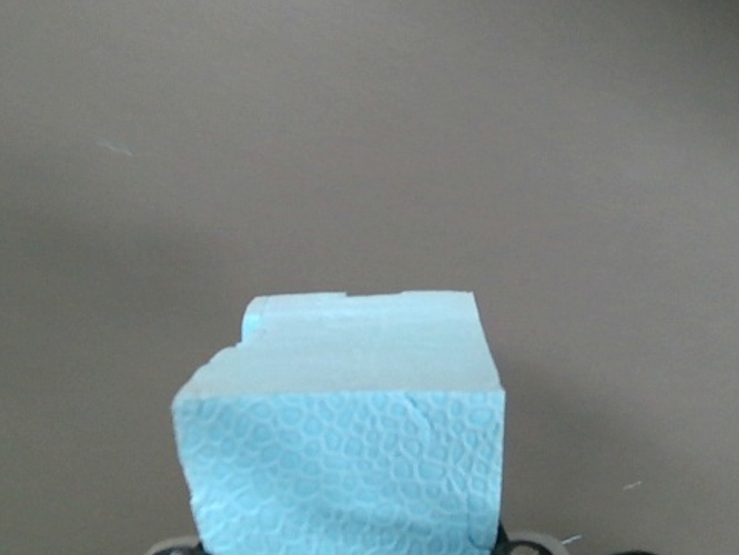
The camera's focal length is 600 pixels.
I'd like the distance from the camera to the surface at (736, 400). I need it in centimetres.

40.4 cm.

What's the distance from my viewpoint to the surface at (520, 9) (centimetres)?

36.7 cm.

Please report the distance between the lens and the surface at (248, 323). I need it in centimetres.

16.4 cm.

Which is nearer to the camera, would you say: the surface at (174, 134) or the surface at (430, 357)?

The surface at (430, 357).

